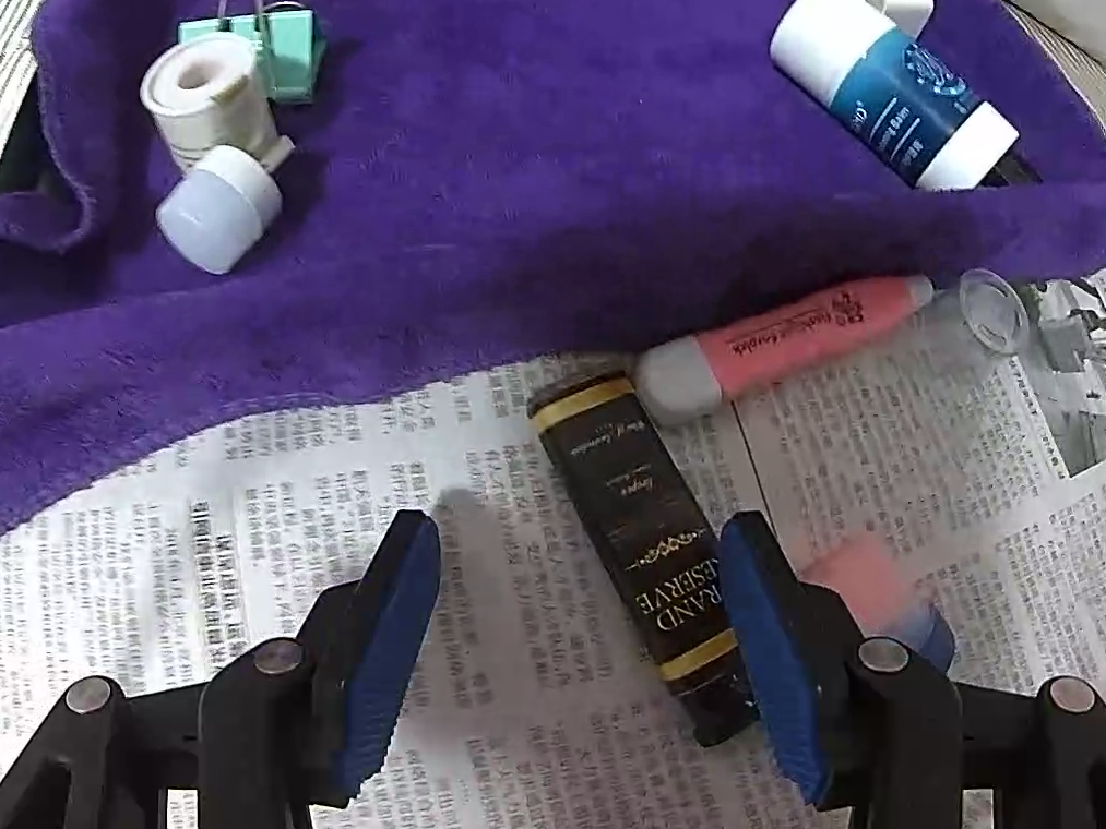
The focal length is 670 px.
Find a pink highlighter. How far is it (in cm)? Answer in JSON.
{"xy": [782, 341], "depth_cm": 14.4}
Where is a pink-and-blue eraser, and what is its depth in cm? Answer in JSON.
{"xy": [886, 598], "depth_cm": 11.5}
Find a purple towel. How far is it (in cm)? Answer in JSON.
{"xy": [536, 123], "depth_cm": 17.2}
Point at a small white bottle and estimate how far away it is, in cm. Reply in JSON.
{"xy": [219, 211], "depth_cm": 12.8}
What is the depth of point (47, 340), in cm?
9.6
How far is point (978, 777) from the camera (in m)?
0.061
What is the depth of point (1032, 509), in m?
0.147
